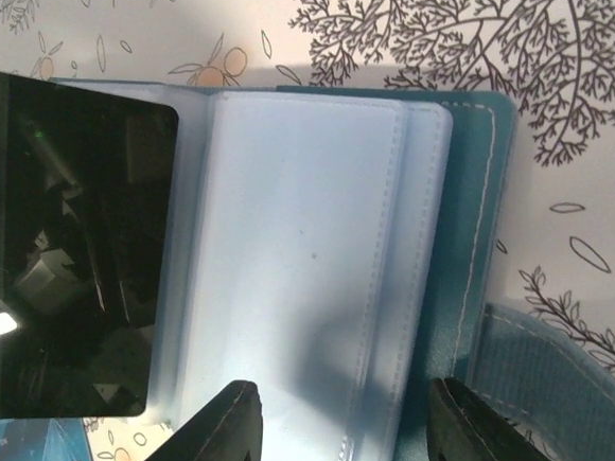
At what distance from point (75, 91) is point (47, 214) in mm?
29

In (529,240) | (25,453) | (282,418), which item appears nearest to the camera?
(529,240)

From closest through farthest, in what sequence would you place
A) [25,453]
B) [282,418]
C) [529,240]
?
[529,240] < [282,418] < [25,453]

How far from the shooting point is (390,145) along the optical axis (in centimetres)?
9.0

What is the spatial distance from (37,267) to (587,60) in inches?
4.99

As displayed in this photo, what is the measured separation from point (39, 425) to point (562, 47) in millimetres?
219

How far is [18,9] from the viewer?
0.195 m

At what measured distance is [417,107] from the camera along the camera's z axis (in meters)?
0.088

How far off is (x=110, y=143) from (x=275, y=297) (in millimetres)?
53

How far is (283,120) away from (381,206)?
3.0 centimetres

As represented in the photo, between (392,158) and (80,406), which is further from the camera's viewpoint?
(80,406)

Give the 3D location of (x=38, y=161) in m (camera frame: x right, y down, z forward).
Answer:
(-0.060, -0.015, 0.107)

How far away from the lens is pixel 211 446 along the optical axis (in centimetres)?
6.7

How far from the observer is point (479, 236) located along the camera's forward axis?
8.8 cm

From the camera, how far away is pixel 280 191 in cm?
10.4

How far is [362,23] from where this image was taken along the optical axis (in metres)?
0.108

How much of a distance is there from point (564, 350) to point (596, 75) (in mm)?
52

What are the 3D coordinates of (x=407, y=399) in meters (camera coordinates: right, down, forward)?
(0.022, 0.036, 0.095)

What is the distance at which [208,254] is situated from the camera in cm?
11.8

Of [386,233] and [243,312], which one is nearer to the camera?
[386,233]

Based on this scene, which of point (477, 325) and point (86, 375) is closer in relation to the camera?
point (477, 325)

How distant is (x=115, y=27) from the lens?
160mm

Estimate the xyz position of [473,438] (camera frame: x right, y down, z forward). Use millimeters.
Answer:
(25, 31, 66)
